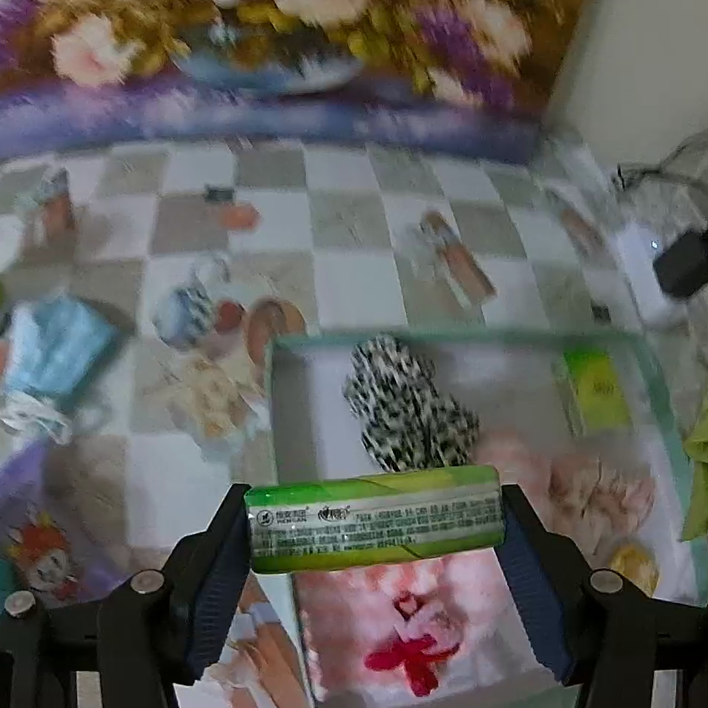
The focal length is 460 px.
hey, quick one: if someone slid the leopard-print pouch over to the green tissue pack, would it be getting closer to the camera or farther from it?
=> closer
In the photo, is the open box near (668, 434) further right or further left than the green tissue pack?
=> right
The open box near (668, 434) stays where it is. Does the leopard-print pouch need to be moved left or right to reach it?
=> right
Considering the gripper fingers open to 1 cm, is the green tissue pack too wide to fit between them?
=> yes
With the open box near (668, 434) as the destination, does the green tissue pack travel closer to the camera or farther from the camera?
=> farther
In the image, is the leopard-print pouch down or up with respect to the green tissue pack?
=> up
